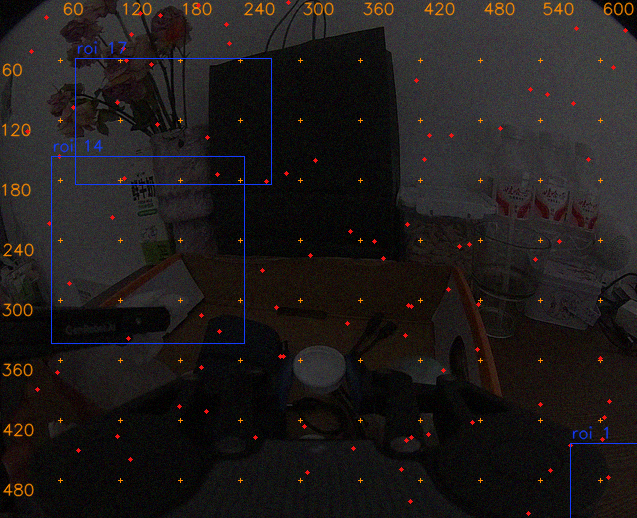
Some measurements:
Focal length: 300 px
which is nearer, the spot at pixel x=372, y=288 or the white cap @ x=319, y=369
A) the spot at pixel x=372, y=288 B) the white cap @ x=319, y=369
B
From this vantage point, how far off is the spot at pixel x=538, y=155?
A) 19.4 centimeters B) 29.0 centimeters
B
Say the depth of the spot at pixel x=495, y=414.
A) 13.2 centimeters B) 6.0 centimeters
B
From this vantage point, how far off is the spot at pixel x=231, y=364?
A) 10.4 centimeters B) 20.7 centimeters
B
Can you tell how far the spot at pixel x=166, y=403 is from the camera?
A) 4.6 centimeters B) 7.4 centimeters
B
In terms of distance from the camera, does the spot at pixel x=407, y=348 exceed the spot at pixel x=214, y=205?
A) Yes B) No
B
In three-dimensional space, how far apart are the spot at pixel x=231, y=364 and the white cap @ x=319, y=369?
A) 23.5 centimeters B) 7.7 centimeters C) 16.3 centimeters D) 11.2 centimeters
D
